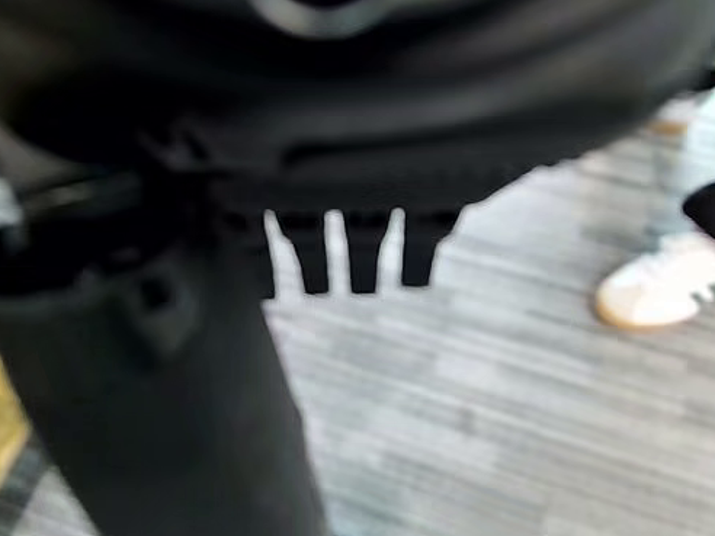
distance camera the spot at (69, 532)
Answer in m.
About 0.530 m.
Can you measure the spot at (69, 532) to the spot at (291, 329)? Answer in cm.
About 37.3 cm.
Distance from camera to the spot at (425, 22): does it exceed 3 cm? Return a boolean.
True
